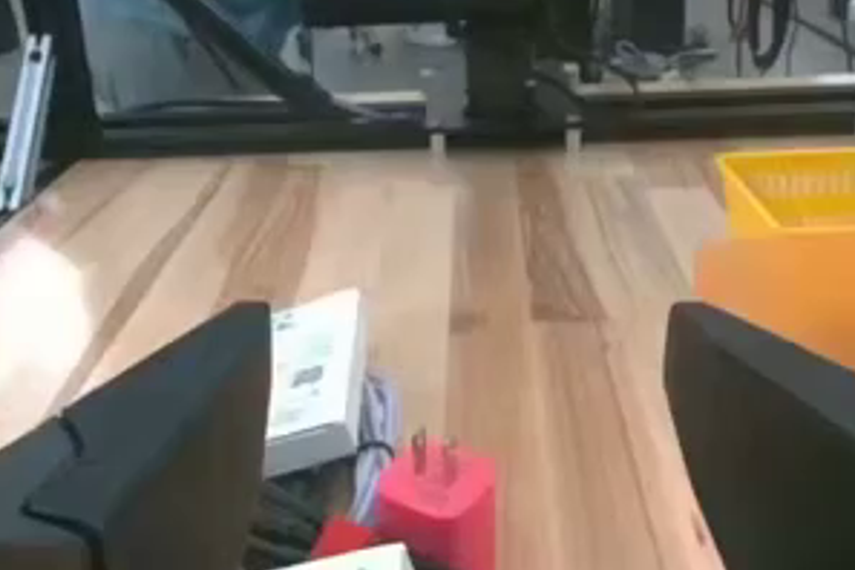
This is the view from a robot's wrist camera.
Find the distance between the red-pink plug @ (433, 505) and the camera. 0.31 m
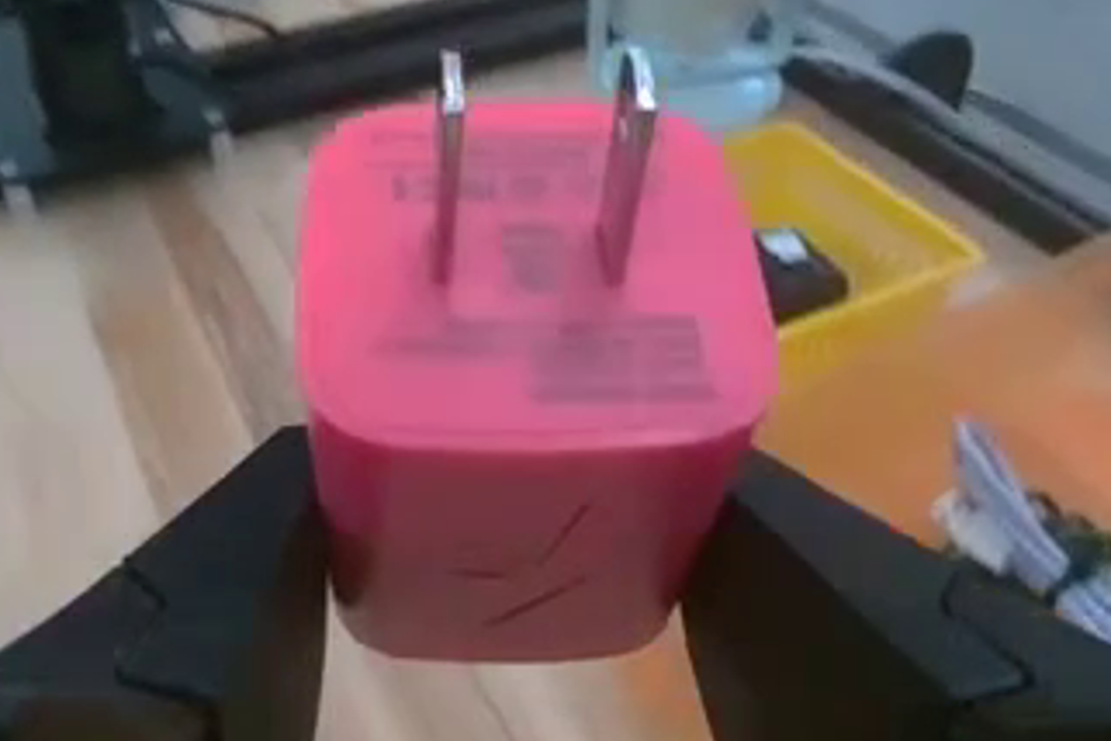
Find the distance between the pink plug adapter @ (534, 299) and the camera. 0.08 m
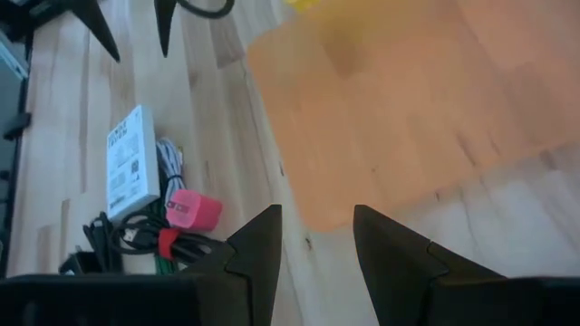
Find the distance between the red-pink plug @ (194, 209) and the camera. 0.28 m
